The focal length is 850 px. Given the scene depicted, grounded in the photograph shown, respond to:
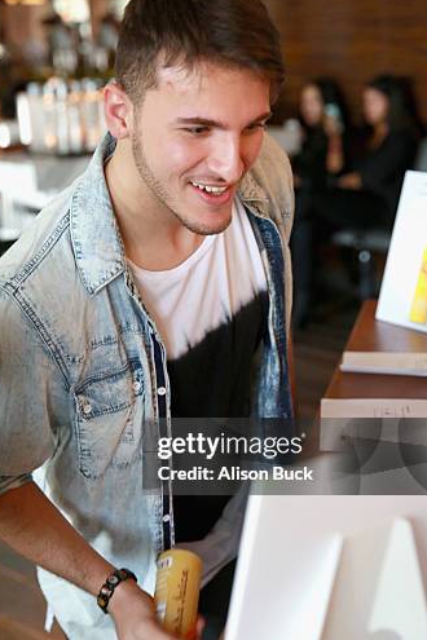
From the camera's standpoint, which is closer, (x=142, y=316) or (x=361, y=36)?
(x=142, y=316)

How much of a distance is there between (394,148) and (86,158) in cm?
158

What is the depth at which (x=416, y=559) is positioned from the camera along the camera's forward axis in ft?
2.44

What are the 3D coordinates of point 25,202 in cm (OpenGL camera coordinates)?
(-92, 58, -412)

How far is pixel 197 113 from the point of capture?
1.08 m

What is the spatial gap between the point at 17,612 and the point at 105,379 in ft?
4.78

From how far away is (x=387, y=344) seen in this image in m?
1.66

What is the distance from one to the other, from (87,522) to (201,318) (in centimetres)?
36

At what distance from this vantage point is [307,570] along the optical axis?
0.72 metres

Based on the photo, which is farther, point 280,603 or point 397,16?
point 397,16

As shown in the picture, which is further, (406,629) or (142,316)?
(142,316)

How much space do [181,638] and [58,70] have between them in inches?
241

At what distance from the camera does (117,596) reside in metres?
1.10

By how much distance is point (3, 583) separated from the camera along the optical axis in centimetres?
252

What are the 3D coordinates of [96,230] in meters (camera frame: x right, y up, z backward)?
(-0.16, 0.12, -1.17)

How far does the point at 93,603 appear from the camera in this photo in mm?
1237

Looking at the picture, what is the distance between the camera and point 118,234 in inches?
46.9

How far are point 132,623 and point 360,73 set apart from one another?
464 centimetres

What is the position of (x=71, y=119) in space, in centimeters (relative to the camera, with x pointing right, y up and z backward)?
(-69, 98, -412)

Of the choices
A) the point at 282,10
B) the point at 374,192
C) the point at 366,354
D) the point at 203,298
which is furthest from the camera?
the point at 282,10

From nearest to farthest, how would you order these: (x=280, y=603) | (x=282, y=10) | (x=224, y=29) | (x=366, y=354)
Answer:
1. (x=280, y=603)
2. (x=224, y=29)
3. (x=366, y=354)
4. (x=282, y=10)

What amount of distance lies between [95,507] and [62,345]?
0.93 ft

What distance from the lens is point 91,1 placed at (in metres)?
6.39
